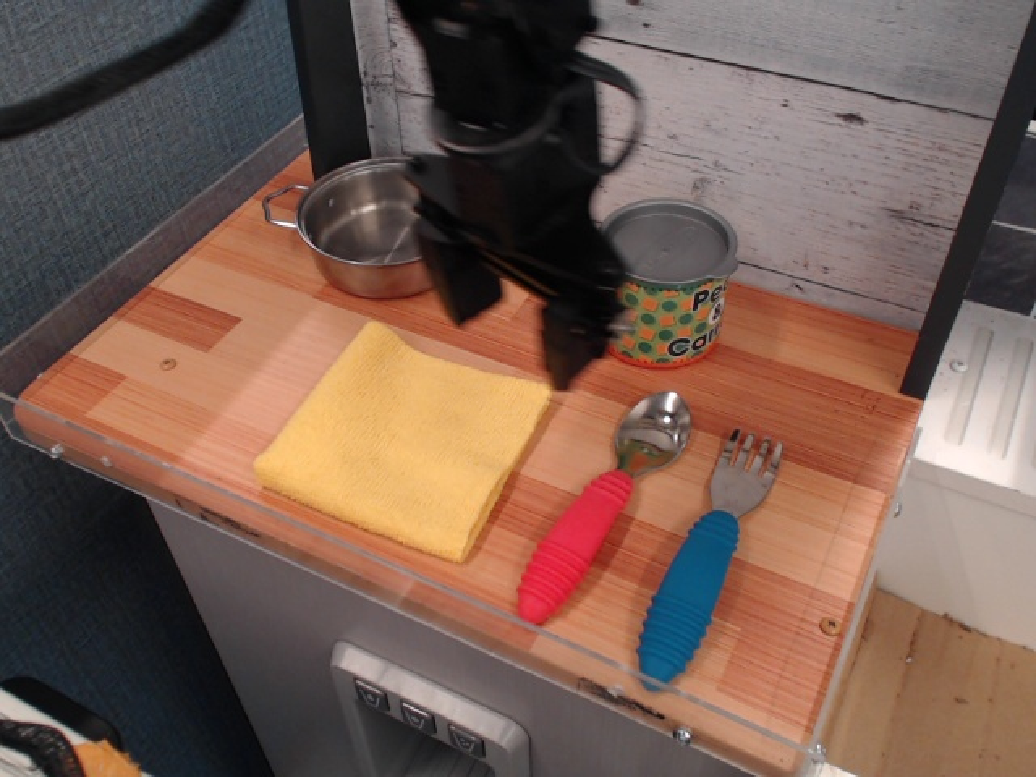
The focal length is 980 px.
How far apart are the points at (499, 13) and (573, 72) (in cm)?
3.1
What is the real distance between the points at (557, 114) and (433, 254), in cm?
8.6
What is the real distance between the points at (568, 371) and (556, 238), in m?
0.05
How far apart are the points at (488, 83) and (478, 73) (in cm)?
0.4
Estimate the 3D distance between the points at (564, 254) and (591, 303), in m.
0.02
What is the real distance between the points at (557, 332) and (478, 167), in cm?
6.4
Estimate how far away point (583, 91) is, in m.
0.31
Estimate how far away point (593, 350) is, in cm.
37.4
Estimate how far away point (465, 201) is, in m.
0.33
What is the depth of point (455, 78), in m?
0.28
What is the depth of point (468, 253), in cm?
38.6
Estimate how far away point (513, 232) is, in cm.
32.4
